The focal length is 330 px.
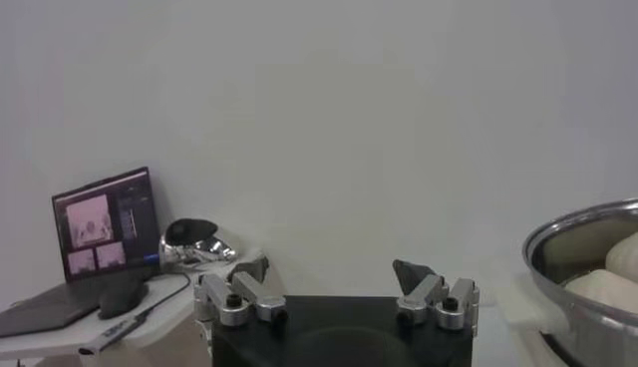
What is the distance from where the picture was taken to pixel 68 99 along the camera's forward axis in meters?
0.906

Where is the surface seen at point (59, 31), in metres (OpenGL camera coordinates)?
(-0.713, 0.418, -0.885)

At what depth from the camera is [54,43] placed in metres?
0.896

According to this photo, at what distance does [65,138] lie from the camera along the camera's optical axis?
0.927 m

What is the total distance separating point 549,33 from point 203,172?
757 mm

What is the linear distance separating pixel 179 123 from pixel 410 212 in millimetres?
586

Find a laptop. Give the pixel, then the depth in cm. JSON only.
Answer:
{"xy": [105, 221], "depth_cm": 88.4}

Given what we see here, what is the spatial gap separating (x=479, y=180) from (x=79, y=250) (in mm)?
1056

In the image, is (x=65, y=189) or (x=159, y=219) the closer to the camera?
(x=159, y=219)

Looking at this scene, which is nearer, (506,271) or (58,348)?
(58,348)

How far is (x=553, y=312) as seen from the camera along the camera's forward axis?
266mm

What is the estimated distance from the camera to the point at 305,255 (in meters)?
0.748

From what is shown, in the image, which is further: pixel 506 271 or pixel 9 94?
pixel 9 94

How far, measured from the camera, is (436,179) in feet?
2.114

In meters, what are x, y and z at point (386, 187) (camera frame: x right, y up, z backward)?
(0.135, -0.006, -0.676)

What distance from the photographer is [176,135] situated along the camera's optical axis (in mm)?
813

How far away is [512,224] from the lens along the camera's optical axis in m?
0.614

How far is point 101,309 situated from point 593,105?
922 millimetres
